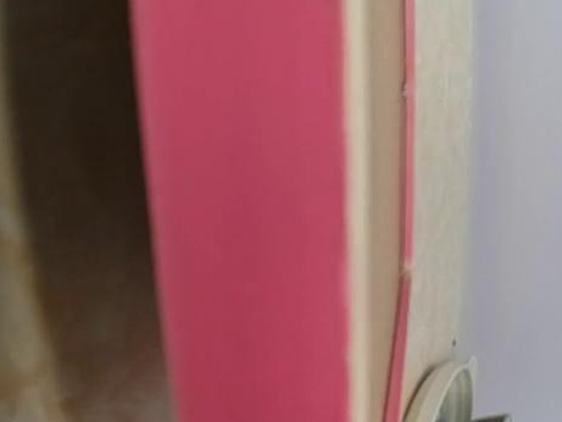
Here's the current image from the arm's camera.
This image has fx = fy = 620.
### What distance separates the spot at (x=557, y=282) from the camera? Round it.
Approximately 59 cm.

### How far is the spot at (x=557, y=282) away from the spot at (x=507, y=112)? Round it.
Looks like 18 cm.

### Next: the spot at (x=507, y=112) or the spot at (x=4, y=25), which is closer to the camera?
The spot at (x=4, y=25) is closer to the camera.

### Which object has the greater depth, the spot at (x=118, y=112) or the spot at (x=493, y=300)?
The spot at (x=493, y=300).

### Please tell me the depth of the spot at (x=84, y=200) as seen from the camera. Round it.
Roughly 18 cm from the viewpoint.

